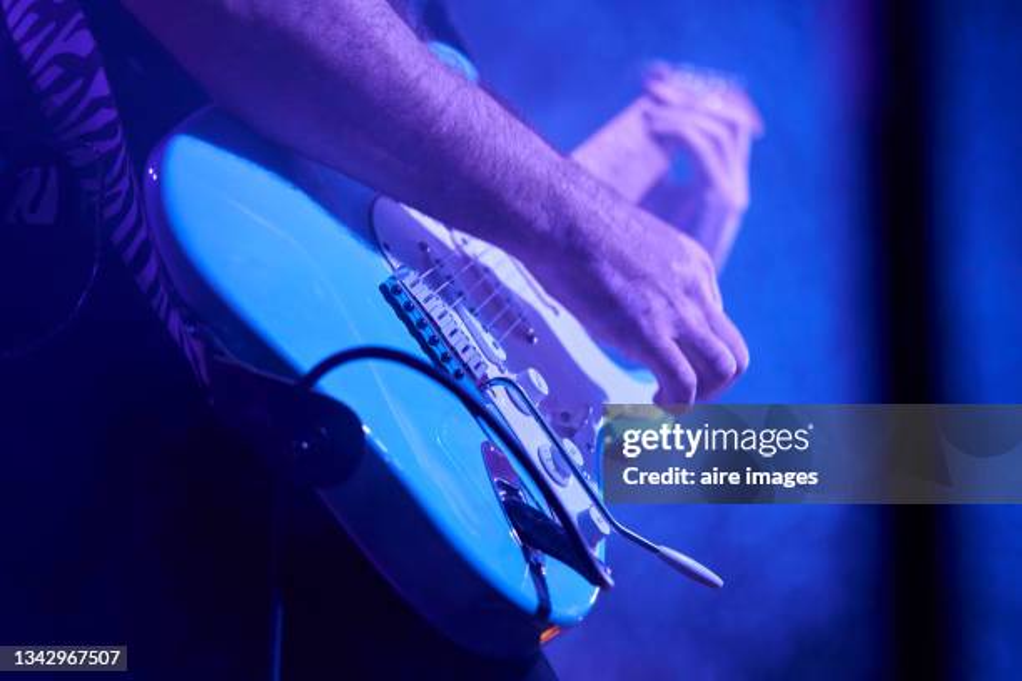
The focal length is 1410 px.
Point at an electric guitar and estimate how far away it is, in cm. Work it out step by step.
Location: (418, 434)
Opposite edges: (187, 124), (598, 590)
Span in the image = √((598 − 187)² + (590 − 124)²) = 621 px
True span ≈ 32.0 cm
Depth = focal length × true span / span in the image = 1410 × 32.0 / 621 = 72.7 cm
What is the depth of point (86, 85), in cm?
74.6
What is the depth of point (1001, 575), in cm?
98.0
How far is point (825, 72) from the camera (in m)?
0.945
